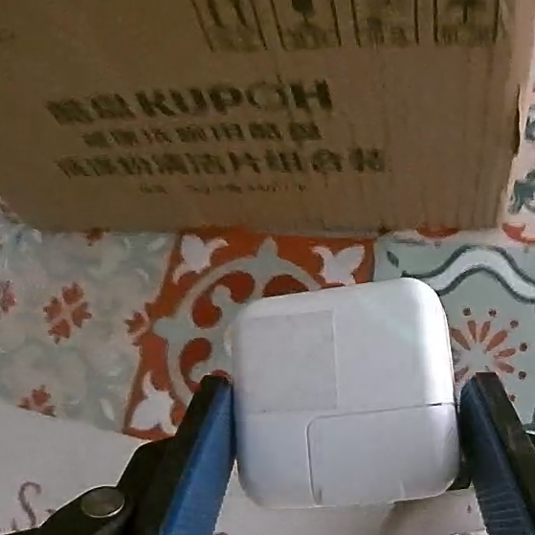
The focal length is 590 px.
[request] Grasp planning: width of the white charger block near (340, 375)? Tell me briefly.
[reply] Probably around 4.1 cm.
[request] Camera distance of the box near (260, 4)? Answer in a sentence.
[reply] The box near (260, 4) sits about 14.7 cm away.
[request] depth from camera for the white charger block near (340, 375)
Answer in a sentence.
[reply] That's 10.6 cm.
